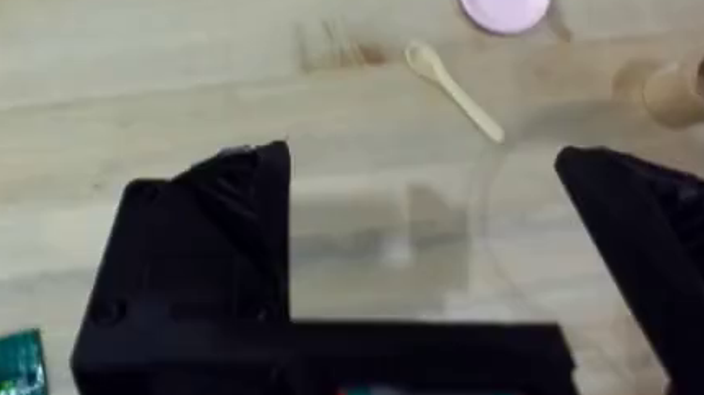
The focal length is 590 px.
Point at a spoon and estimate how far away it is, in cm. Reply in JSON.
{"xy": [423, 61], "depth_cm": 51.0}
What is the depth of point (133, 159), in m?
0.487
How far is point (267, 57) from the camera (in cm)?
50.7
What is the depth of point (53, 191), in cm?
48.1
